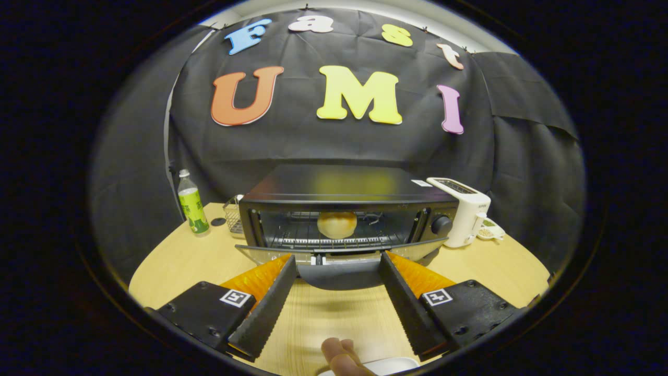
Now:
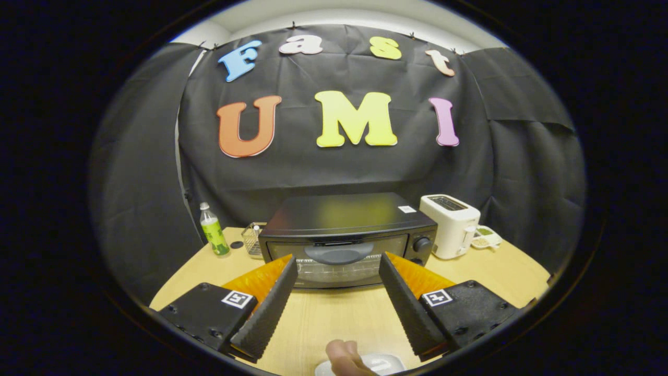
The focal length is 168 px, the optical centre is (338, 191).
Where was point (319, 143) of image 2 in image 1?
[319, 114]
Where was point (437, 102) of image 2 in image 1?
[444, 90]
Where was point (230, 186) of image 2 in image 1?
[217, 157]
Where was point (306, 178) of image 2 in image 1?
[300, 150]
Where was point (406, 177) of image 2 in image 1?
[409, 158]
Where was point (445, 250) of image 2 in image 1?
[455, 237]
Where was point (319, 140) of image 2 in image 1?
[319, 111]
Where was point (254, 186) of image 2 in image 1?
[243, 157]
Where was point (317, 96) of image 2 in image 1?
[322, 69]
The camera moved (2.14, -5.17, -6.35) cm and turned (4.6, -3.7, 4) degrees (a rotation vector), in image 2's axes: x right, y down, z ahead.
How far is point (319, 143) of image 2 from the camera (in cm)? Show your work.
Same point in image 1: (319, 114)
Lens distortion: too large to triangulate
Depth by eye ~ 65.2 cm
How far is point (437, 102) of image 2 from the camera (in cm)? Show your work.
Same point in image 1: (444, 90)
Lens distortion: too large to triangulate
Depth by eye ~ 62.0 cm
